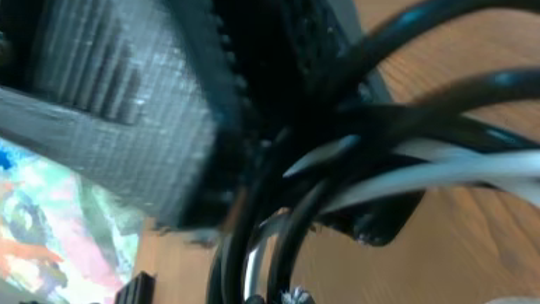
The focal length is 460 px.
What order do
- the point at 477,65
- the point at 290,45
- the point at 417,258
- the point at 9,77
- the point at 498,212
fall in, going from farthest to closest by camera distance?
the point at 477,65 > the point at 417,258 > the point at 498,212 > the point at 290,45 > the point at 9,77

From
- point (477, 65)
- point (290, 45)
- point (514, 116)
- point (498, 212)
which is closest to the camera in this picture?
point (290, 45)

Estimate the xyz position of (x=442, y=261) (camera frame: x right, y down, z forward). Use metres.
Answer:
(0.127, 0.081, 0.331)

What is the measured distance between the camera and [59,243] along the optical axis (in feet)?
3.46

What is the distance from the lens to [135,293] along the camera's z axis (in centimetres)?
62.9

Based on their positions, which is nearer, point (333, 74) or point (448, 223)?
point (333, 74)

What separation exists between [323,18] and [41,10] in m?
0.06

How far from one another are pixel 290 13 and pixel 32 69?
5.5 centimetres

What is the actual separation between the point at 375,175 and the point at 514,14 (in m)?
0.49

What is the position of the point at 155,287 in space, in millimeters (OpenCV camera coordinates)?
(-163, 194, 640)

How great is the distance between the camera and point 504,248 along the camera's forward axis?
304 millimetres

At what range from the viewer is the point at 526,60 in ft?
1.37

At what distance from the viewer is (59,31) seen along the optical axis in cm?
8.0

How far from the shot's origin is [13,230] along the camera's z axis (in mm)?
1026

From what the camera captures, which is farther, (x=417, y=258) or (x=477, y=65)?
(x=477, y=65)

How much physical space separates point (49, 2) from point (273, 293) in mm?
67

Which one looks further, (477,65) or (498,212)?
(477,65)

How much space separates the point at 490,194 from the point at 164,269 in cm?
47.5

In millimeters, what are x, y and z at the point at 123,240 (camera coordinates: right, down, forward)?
(-350, 212, 1077)

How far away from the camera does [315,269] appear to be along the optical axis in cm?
42.5

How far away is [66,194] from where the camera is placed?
3.310 ft

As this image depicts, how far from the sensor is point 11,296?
42.7cm

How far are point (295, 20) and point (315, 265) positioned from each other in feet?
1.17
